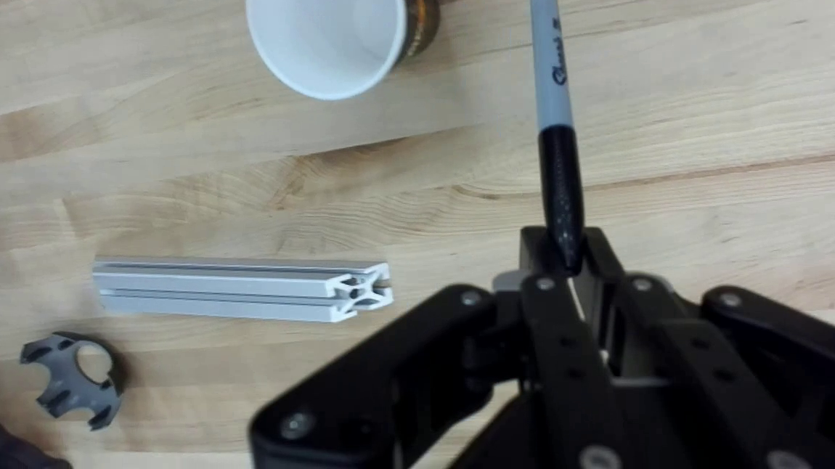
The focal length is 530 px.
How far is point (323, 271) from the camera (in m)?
0.443
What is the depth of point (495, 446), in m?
0.083
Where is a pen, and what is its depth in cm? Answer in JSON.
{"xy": [552, 70], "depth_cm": 18.4}
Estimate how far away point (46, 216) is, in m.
0.517
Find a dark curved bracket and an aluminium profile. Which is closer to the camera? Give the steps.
Dark curved bracket: at (76, 380), depth ≈ 55.2 cm
Aluminium profile: at (239, 289), depth ≈ 44.2 cm
Depths: 44.2 < 55.2
Closer to the camera: aluminium profile
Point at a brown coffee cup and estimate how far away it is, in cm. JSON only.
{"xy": [421, 8], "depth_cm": 30.7}
